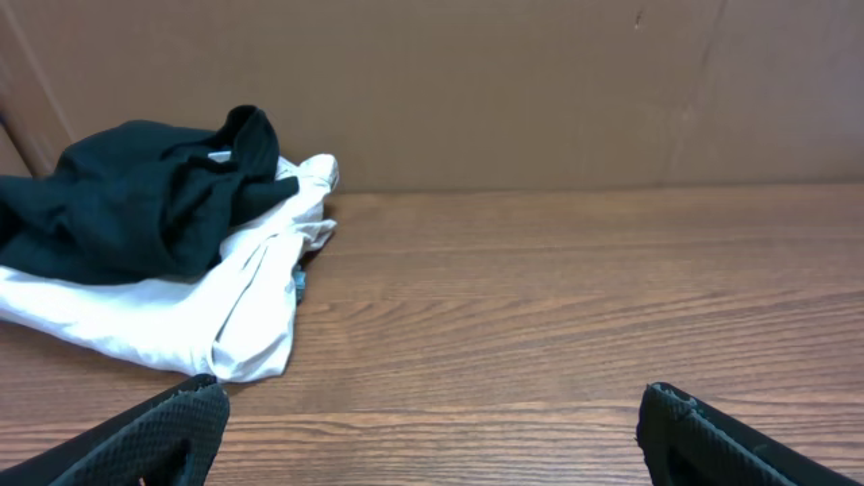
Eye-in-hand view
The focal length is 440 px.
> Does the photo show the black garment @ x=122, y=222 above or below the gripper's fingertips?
above
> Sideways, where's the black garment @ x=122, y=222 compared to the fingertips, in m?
0.218 m to the left
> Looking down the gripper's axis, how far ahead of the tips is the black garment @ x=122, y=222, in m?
about 0.209 m
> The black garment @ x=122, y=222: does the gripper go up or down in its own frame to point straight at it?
down
